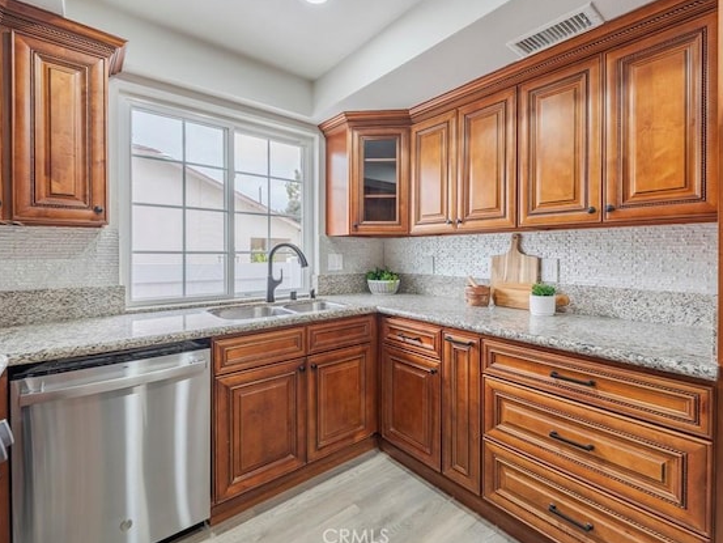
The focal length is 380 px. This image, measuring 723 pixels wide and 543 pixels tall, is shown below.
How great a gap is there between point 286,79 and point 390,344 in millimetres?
2001

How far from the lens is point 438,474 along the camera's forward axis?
2089 millimetres

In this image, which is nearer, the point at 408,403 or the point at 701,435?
the point at 701,435

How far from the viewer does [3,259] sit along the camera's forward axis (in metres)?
1.90

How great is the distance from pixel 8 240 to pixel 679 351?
2.93 meters

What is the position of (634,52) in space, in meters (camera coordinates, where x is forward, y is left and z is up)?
(1.57, -1.19, 0.95)

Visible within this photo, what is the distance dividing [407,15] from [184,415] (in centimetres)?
228

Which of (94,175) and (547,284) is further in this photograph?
(547,284)

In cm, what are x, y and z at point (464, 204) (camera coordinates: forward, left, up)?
(233, -65, 42)

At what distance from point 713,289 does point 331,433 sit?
6.80 ft

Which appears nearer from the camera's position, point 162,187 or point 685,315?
point 685,315

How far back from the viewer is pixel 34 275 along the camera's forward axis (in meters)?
1.97

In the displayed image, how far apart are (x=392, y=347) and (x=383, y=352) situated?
0.10 m

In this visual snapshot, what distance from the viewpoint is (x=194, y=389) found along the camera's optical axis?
1747 millimetres

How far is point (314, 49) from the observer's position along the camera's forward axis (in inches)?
94.3

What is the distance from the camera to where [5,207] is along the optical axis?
1.64 m

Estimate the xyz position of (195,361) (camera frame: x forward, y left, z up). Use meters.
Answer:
(1.74, 0.74, -0.41)

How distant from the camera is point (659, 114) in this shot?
1.51 meters

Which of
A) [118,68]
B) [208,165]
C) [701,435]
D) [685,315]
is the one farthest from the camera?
[208,165]

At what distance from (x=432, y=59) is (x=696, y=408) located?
1898mm

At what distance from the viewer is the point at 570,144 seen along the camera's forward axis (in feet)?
5.91

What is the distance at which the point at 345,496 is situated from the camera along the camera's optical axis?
204 centimetres

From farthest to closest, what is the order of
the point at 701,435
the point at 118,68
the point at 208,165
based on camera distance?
the point at 208,165, the point at 118,68, the point at 701,435
